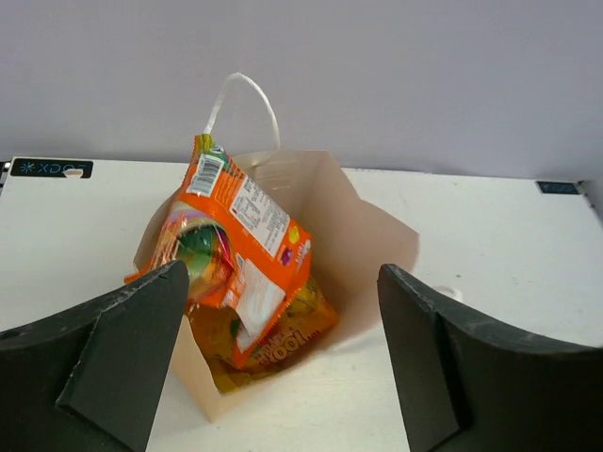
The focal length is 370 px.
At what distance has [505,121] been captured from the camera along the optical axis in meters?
0.632

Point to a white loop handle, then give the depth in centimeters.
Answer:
(245, 94), 52.6 centimeters

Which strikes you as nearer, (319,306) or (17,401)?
(17,401)

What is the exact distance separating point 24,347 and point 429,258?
2.075 feet

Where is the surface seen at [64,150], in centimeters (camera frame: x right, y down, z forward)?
(-36.1, -12.5, 57.5)

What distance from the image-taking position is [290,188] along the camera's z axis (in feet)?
1.208

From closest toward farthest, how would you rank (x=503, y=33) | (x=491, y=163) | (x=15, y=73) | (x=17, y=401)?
(x=17, y=401) → (x=15, y=73) → (x=503, y=33) → (x=491, y=163)

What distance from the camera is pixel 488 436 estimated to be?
6.9 centimetres

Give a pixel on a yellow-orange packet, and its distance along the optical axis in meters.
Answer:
(278, 344), 0.394 meters

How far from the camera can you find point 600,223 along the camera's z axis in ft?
2.522

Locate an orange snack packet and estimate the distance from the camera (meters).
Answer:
(239,254), 0.269 meters

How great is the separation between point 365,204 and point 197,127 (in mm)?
349

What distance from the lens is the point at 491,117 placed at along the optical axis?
619 mm

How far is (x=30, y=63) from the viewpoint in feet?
1.452

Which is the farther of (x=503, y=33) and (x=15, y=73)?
(x=503, y=33)

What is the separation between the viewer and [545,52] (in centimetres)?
51.3

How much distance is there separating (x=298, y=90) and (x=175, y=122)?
0.190 metres

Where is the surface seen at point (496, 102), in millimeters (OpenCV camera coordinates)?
(324, -205, 588)

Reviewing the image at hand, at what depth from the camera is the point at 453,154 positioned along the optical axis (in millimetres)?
698

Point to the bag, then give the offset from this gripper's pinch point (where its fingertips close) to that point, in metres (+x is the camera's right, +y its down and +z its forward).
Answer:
[353, 220], offset (0.062, -0.025, 0.206)

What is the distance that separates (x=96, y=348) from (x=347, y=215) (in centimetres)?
29.5
